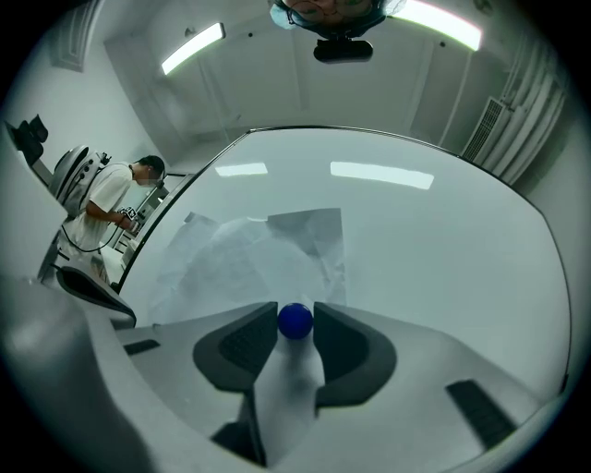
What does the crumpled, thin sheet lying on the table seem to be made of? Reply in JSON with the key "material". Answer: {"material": "paper or thin plastic"}
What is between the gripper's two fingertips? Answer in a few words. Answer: A small round object
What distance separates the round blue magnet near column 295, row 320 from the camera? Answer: Around 10 cm
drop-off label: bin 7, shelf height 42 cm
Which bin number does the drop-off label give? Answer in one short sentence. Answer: The label gives bin 7.
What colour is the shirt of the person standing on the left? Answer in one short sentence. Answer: The person's shirt is white.
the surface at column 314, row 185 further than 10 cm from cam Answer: Yes
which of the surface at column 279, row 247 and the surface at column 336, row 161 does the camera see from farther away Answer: The surface at column 336, row 161
